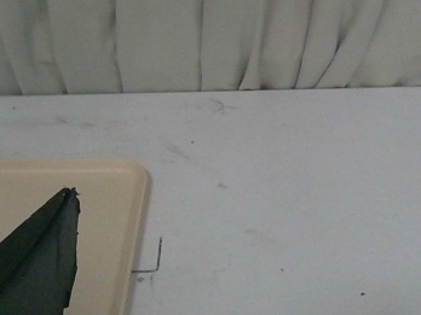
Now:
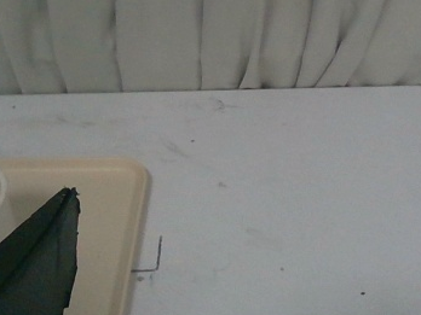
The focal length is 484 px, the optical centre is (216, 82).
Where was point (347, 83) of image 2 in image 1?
[347, 85]
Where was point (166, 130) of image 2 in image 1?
[166, 131]
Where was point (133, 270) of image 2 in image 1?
[134, 271]
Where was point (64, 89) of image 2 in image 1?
[64, 91]
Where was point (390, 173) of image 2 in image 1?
[389, 174]
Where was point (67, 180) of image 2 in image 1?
[67, 181]
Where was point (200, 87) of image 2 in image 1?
[200, 88]
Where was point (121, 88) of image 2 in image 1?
[121, 89]
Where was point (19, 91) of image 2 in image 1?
[20, 92]
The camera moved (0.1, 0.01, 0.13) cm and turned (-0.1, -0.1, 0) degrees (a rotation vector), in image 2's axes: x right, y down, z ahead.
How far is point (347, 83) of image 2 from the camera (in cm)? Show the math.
In image 1: (347, 85)
Lens distortion: small
Corrected for the turn = (347, 85) rotated by (0.1, 0.1, 0) degrees = (348, 84)
Parallax in x = 348 - 347 = 1 px, too small to triangulate
Depth ~ 62.8 cm
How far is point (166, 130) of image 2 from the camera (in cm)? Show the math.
In image 1: (166, 131)
Lens distortion: small
Corrected for the turn = (166, 131) rotated by (0.1, 0.1, 0) degrees = (167, 130)
Parallax in x = 167 - 166 = 1 px, too small to triangulate
Depth ~ 55.4 cm
